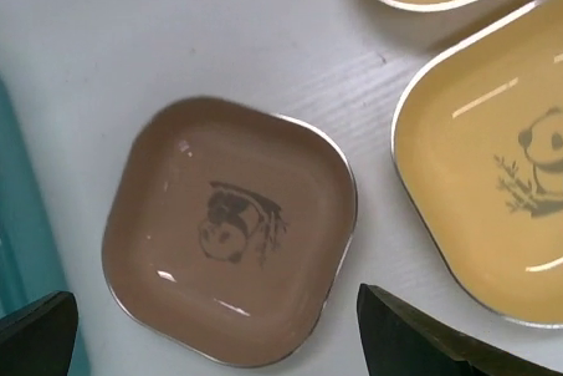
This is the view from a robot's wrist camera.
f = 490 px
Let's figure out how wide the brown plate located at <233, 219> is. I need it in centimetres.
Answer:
14.1 centimeters
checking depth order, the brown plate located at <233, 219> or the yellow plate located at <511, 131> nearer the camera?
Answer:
the yellow plate
